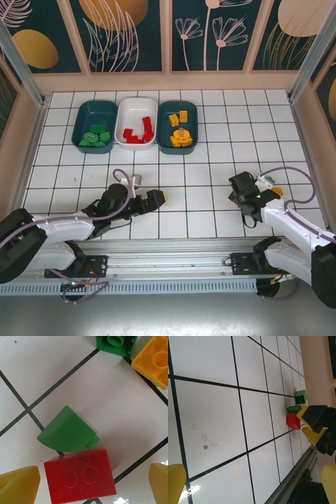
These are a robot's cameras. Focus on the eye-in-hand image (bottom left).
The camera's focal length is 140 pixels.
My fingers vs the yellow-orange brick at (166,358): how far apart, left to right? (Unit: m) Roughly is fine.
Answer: Right: 0.05 m.
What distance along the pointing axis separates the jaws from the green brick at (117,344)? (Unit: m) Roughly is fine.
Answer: 0.06 m.
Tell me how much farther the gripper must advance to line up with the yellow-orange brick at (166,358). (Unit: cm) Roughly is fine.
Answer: 4 cm.
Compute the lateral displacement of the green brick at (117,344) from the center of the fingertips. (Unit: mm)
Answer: Right: 19 mm.
